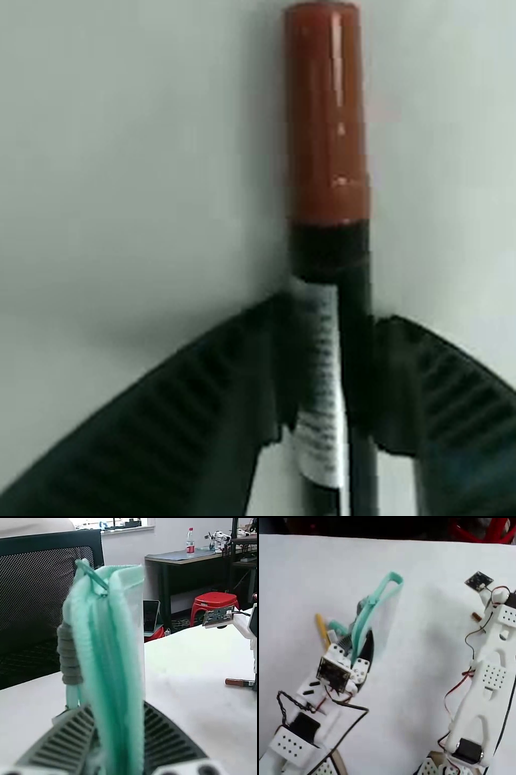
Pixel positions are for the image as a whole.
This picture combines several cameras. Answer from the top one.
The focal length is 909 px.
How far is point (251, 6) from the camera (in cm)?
14.0
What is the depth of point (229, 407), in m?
0.110
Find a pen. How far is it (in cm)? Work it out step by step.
Pixel: (321, 117)
Edge pixels: (297, 335), (371, 334)
Size in pixels = √((371 - 297)² + (335 - 334)²) = 74 px
Physical size ≈ 1.1 cm
Depth = focal length · physical size / size in pixels = 909 · 1.1 / 74 = 13.5 cm
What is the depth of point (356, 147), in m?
0.133
